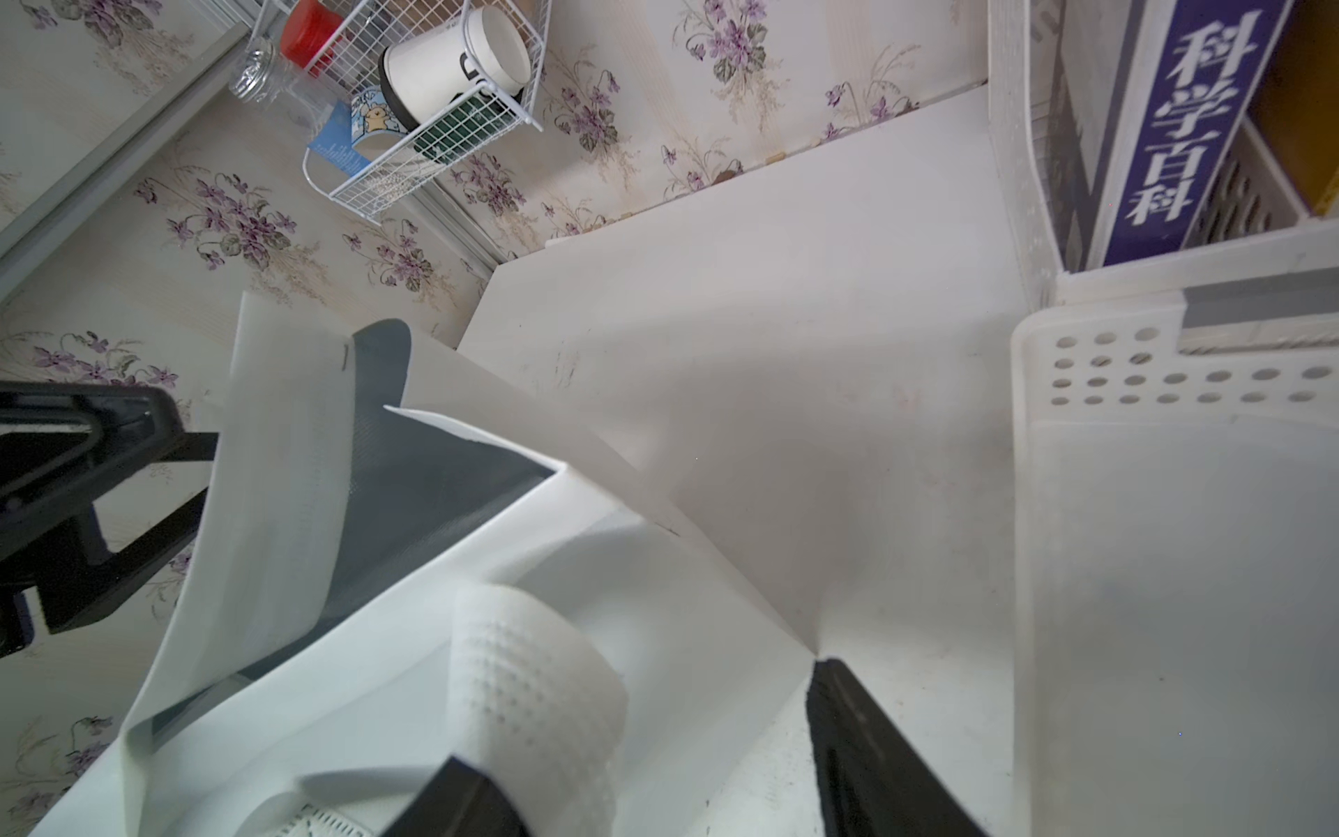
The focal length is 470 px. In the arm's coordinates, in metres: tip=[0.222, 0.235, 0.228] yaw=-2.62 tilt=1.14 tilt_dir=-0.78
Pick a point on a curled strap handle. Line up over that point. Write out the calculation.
Curled strap handle: pixel (536, 674)
Spot straight below the gripper: (677, 683)
Gap right in the picture: about -0.008 m
Gap up in the picture: about -0.001 m
Picture right, in the arm's axes = (cos(yaw), sin(yaw)) = (cos(-2.62), sin(-2.62)) = (-0.867, -0.498)
Picture up, in the arm's axes = (-sin(yaw), cos(yaw)) = (0.498, -0.867)
Move = gap right * picture right + gap up * picture up = -0.008 * (-0.867, -0.498) + (-0.001) * (0.498, -0.867) = (0.006, 0.005) m
Goal = tip + move = (0.222, 0.235) + (0.006, 0.005) = (0.228, 0.240) m
Length of the move = sqrt(0.006^2 + 0.005^2) = 0.008 m
Already lined up (within 0.02 m)? 0.008 < 0.02, so yes
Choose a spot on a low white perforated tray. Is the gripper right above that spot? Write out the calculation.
Low white perforated tray: pixel (1158, 376)
Spot straight below the gripper: (677, 683)
Gap right in the picture: about 0.174 m
Gap up in the picture: about 0.142 m
Picture right, in the arm's axes = (cos(yaw), sin(yaw)) = (cos(-2.62), sin(-2.62)) = (-0.867, -0.498)
Picture up, in the arm's axes = (-sin(yaw), cos(yaw)) = (0.498, -0.867)
Move = gap right * picture right + gap up * picture up = 0.174 * (-0.867, -0.498) + 0.142 * (0.498, -0.867) = (-0.080, -0.210) m
Goal = tip + move = (0.222, 0.235) + (-0.080, -0.210) = (0.142, 0.025) m
Length of the move = sqrt((-0.080)^2 + (-0.210)^2) = 0.225 m
Lined up (within 0.02 m)? 0.225 >= 0.02, so no
